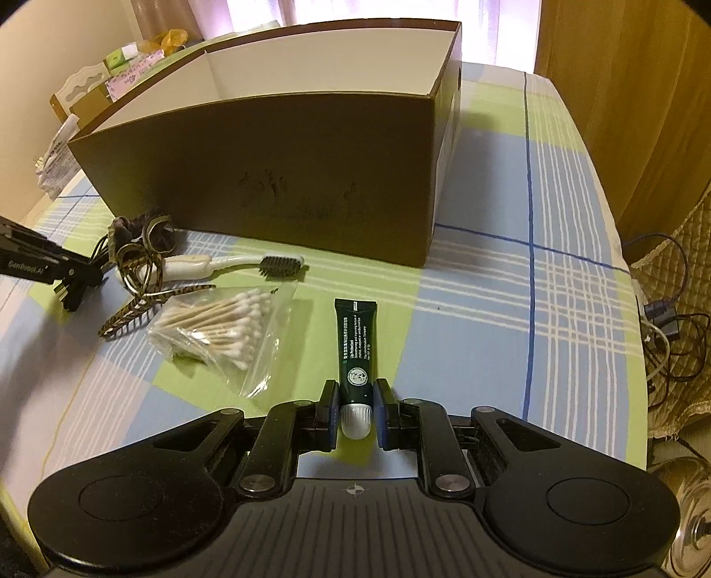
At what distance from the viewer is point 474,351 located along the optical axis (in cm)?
18.2

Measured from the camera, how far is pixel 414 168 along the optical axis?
153 mm

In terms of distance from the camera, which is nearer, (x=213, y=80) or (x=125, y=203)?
(x=125, y=203)

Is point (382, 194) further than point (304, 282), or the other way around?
point (304, 282)

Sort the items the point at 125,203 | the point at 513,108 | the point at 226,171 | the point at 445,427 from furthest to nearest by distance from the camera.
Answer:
1. the point at 513,108
2. the point at 125,203
3. the point at 226,171
4. the point at 445,427

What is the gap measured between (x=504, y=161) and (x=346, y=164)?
0.664 feet

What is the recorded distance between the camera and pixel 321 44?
11.75 inches

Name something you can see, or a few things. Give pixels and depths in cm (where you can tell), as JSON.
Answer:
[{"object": "white toothbrush", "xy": [231, 264], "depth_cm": 23.4}, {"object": "dark green tube", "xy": [355, 347], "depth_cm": 17.0}, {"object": "box", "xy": [289, 177], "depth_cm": 18.4}, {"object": "plug", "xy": [662, 320]}]

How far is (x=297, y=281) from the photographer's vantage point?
0.733 ft

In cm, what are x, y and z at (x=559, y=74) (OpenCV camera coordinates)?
(37.5, -42.4, 40.5)

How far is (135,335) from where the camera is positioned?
0.214m

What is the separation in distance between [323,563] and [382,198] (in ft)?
0.559

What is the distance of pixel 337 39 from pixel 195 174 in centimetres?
24.7

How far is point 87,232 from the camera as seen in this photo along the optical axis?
0.307 m

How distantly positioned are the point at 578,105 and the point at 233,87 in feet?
2.007

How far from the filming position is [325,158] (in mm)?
164

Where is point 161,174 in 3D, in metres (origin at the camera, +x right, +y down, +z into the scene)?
(-0.150, -0.103, 0.213)

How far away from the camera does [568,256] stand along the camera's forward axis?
0.212 meters
